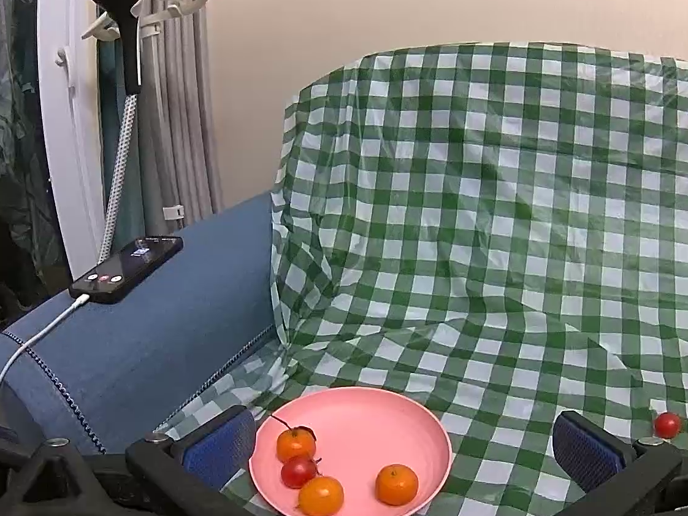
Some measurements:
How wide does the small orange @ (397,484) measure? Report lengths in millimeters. around 38 millimeters
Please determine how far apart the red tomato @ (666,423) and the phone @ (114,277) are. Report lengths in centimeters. around 64 centimeters
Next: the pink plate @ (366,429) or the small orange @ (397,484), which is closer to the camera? the small orange
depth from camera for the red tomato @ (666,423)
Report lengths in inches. around 18 inches
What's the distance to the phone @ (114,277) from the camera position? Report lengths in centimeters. around 43 centimeters
